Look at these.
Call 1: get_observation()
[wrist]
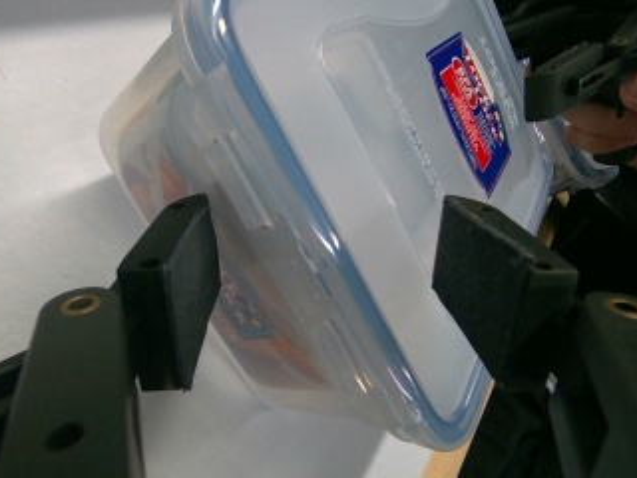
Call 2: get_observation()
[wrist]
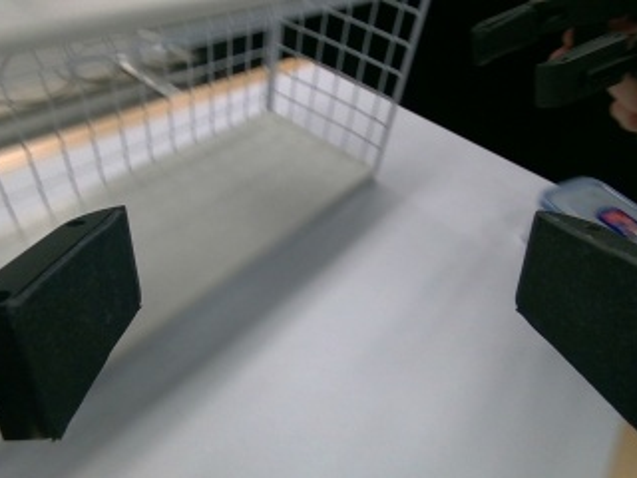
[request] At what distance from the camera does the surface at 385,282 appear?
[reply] 361 mm
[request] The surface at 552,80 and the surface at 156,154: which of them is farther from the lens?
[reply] the surface at 156,154
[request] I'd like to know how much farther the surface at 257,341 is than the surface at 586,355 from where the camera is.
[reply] 216 mm
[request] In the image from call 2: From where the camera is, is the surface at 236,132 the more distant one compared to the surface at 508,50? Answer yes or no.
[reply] yes
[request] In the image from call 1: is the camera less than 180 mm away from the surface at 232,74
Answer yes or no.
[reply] yes
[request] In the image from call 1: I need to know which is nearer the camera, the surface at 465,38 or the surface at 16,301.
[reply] the surface at 16,301
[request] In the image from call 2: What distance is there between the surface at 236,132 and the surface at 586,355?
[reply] 421 mm
